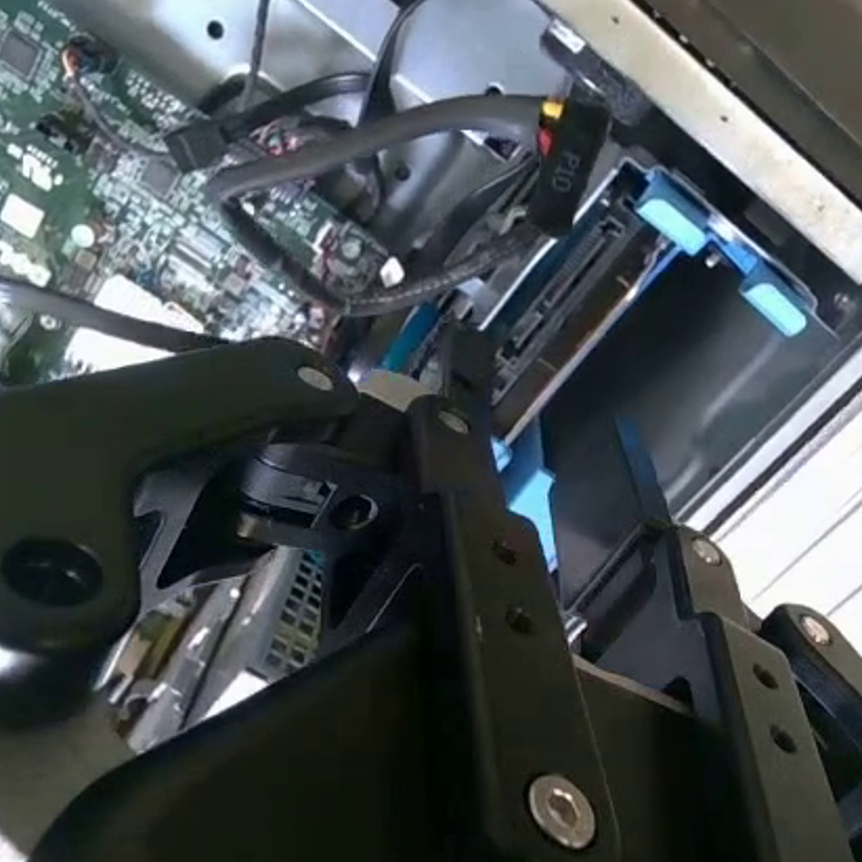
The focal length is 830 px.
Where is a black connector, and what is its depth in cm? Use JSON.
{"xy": [573, 143], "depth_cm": 14.0}
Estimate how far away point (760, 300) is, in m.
0.188
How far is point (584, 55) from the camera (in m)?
0.182
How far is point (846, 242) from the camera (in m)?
0.173
